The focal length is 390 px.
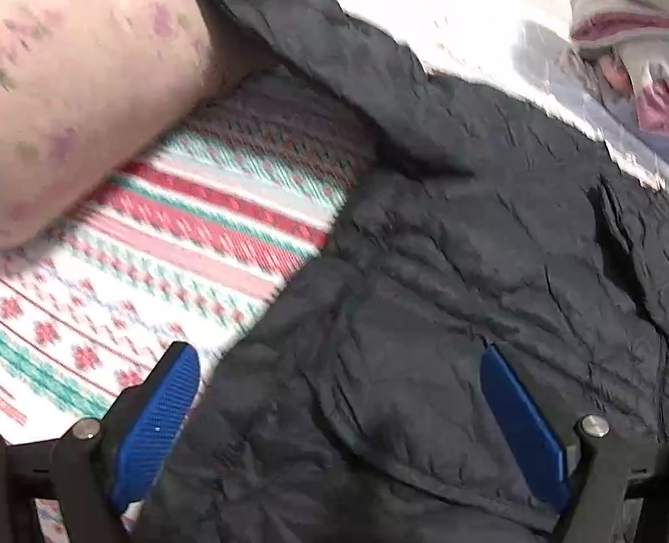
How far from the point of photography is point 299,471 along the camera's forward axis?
15.7cm

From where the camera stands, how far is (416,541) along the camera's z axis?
14.2 cm

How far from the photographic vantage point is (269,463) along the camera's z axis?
158 mm

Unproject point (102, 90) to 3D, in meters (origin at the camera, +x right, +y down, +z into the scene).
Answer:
(-0.121, -0.091, 0.159)

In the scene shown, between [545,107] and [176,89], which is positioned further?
[545,107]

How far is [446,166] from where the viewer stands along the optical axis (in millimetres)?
263

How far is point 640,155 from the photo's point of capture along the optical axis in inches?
17.66

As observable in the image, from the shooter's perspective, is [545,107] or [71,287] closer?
[71,287]

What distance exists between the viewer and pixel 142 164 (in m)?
0.239

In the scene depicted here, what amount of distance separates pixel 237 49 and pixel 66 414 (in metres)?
0.257

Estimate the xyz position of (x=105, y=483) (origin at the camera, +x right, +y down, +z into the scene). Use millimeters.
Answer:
(-45, 43, 59)

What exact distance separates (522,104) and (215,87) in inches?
12.60

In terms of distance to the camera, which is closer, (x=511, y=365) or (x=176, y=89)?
(x=511, y=365)

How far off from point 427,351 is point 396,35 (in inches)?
16.28

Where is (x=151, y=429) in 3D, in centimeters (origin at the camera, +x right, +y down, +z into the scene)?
(-4.4, 3.9, 8.1)

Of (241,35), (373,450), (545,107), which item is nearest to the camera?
(373,450)

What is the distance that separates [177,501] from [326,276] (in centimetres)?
14.0

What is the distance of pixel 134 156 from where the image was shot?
24.0 cm

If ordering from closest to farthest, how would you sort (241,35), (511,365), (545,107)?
1. (511,365)
2. (241,35)
3. (545,107)

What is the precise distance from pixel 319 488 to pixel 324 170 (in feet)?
0.671

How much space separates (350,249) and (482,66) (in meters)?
0.390

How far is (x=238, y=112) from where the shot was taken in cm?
28.2

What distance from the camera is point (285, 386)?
0.177 meters
